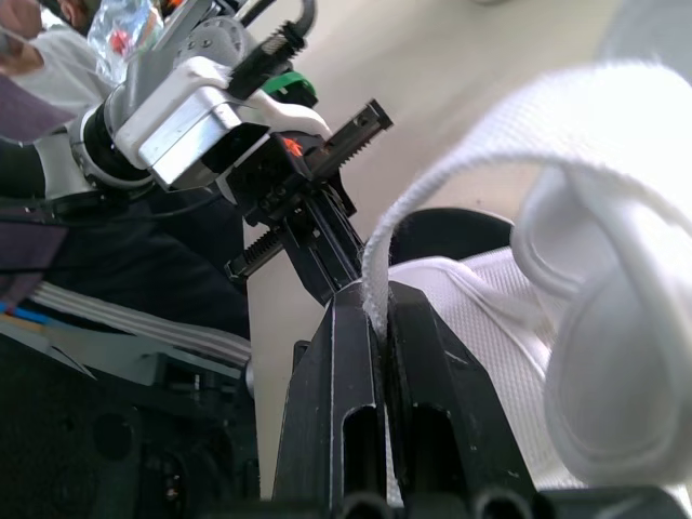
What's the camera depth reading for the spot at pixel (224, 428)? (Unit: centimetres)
35.7 cm, roughly.
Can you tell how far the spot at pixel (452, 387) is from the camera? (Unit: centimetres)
About 6.3 cm from the camera.
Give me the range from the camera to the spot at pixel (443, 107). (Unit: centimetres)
Approximately 24.8 cm.
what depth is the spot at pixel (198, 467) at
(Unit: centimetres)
Looks like 31.5 cm.
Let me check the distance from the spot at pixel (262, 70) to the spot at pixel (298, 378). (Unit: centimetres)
Just about 13.3 cm.
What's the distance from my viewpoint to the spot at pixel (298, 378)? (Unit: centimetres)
Approximately 6.8 cm.
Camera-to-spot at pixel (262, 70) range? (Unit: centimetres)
Maybe 16.1 cm.
